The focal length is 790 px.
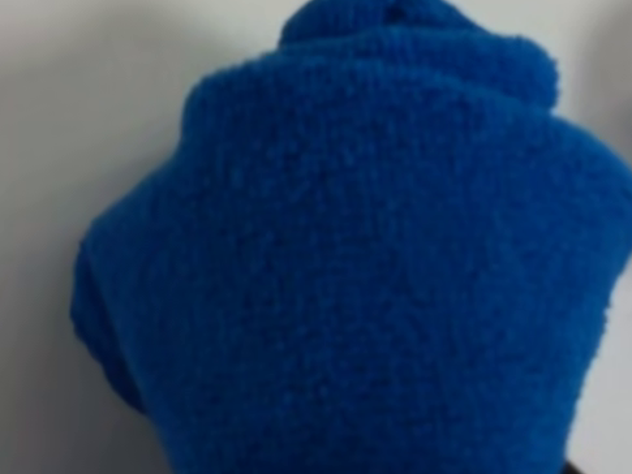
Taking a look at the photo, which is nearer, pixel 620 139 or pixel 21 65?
pixel 21 65

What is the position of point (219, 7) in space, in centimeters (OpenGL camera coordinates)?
(-1.8, 4.3, -15.0)

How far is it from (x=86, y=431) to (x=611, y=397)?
118mm

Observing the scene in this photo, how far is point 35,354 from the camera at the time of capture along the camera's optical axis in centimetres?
13.7

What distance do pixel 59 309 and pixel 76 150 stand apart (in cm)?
2.8

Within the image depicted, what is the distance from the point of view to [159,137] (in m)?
0.14

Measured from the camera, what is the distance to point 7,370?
13.5 cm

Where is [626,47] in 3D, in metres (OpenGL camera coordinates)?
(0.074, 0.046, -0.189)

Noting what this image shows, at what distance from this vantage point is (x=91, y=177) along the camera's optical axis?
5.53 inches

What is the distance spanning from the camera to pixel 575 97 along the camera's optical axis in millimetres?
183

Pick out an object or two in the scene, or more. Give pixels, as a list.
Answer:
- cloth [362, 284]

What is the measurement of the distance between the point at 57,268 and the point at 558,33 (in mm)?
120

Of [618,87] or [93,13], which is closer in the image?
[93,13]

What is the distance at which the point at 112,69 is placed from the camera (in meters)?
0.14

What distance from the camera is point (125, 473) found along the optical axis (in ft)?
0.47

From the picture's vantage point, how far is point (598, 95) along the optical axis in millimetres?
185
